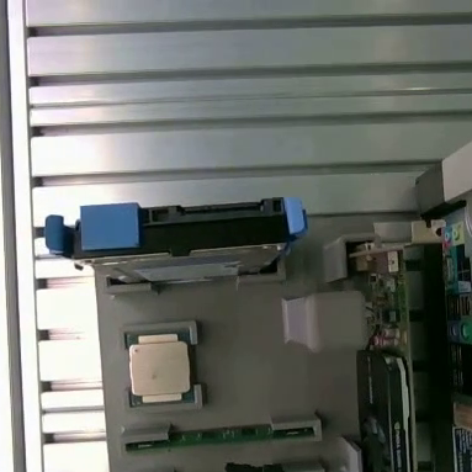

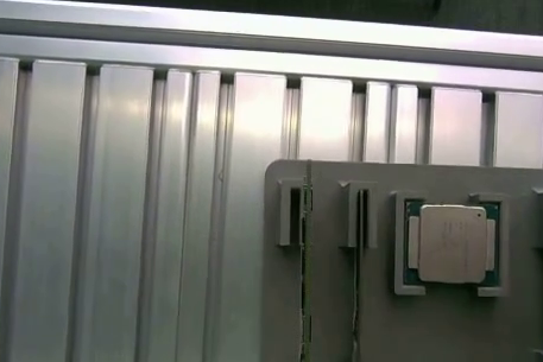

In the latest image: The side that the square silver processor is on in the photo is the right.
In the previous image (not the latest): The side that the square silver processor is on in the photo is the left.
